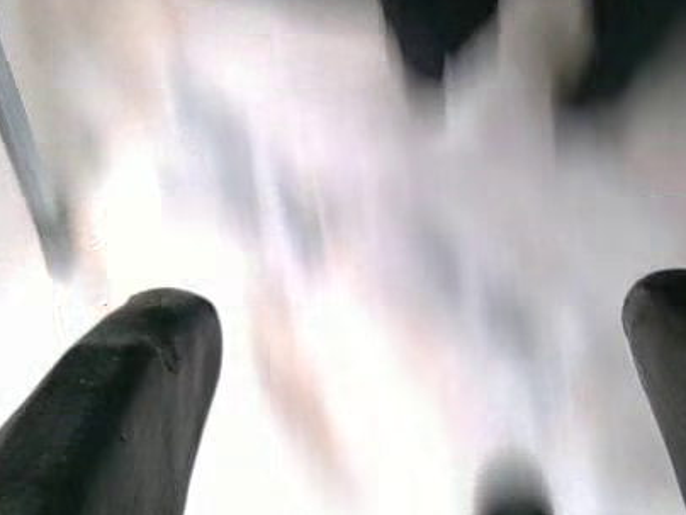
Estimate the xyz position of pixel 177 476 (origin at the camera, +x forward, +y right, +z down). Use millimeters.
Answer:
(83, -20, 26)

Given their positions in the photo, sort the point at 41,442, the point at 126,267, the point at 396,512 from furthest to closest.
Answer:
the point at 126,267 > the point at 396,512 > the point at 41,442

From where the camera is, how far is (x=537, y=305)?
64.7 cm

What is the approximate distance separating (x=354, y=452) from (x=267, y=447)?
8.4 centimetres

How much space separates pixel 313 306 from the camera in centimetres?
68.6

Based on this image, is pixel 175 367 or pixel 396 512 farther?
pixel 396 512

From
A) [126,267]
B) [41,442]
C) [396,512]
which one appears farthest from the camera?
[126,267]

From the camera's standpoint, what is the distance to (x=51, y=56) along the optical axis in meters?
0.843

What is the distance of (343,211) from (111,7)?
40.2 cm

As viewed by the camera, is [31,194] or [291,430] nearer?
[291,430]

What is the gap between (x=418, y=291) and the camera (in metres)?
0.671

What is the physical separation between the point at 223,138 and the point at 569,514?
1.694 feet

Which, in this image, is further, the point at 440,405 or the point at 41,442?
the point at 440,405

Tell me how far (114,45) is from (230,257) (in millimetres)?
314

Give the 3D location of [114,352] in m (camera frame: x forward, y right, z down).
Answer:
(0.075, -0.025, 0.010)

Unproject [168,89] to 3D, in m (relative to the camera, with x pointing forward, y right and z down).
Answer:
(0.795, -0.195, -0.189)

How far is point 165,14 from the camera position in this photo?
0.832 meters

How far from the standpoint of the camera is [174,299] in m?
0.094

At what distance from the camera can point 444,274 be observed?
0.672 metres

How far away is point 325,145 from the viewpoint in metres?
0.735

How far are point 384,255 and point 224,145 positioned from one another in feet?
0.718

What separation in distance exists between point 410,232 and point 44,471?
2.097 feet

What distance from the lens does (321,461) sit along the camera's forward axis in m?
0.642
